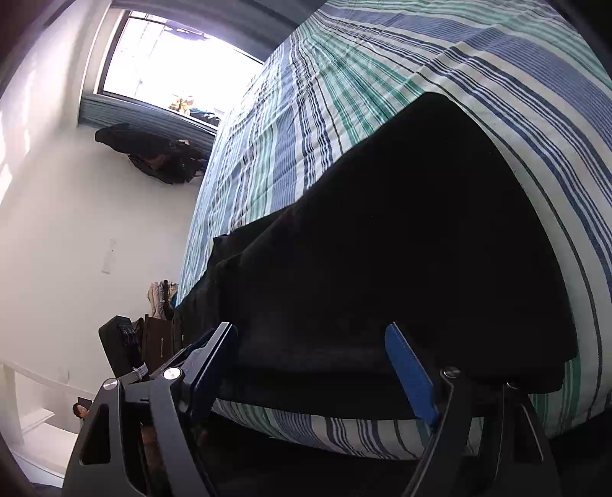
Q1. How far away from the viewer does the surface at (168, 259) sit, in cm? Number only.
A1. 199.6

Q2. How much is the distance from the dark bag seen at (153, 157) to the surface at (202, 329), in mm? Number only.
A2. 2454

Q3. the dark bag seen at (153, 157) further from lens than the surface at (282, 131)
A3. Yes.

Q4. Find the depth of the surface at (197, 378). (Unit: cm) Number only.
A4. 6.7

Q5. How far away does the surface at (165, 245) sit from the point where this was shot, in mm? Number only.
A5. 2018

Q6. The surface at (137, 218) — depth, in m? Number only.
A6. 1.866

